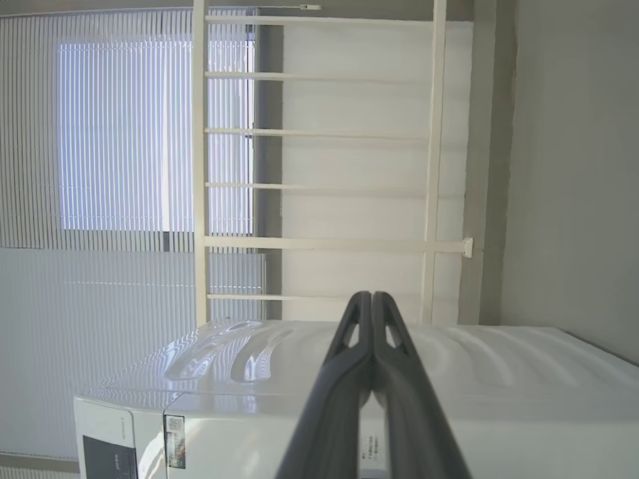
**Depth of the point at (122, 341) from the viewer (m)?**
1.39

**Checking: how far is the point at (103, 203) from my camera right now (m)?**
1.35

**Where along the depth axis is the point at (412, 272), counting from the camera (m)?**
1.15

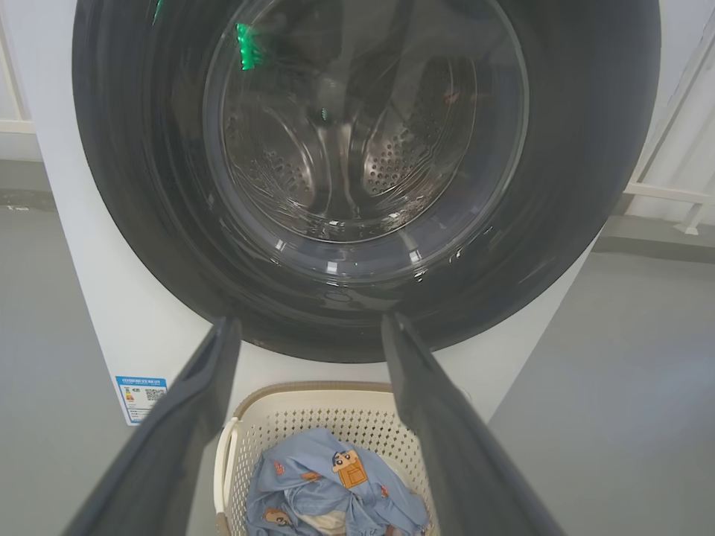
**Depth of the basket at (307, 390) from the viewer (m)?**
0.50

**Checking: how far is the clothes at (329, 492) from my camera right now (m)?**
0.44

**Where along the depth axis is the point at (474, 56), counting from the camera (m)?**
0.32

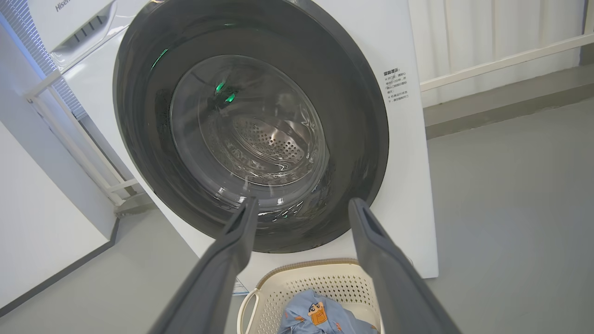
**Depth of the white wall panel at (41, 223) from the viewer (m)?**
1.05

**Checking: how far is the door at (138, 138) from my camera right now (m)?**
0.41

**Where along the depth axis is the basket at (320, 283), counting from the camera (m)?**
0.54

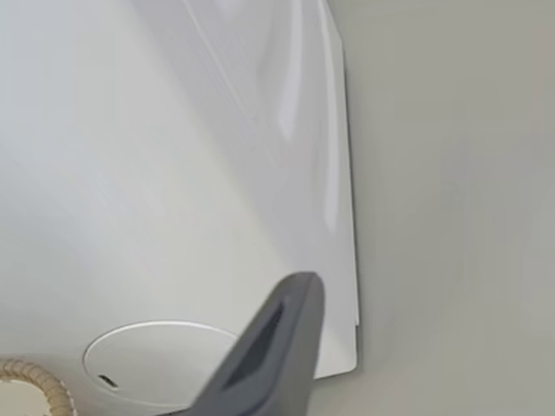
**Depth of the point at (17, 278) from the viewer (m)?**
0.41

**Checking: how far is the point at (451, 190) from my camera right now (m)?**
0.58

**Where along the depth axis is the point at (175, 82), counting from the camera (m)?**
0.31

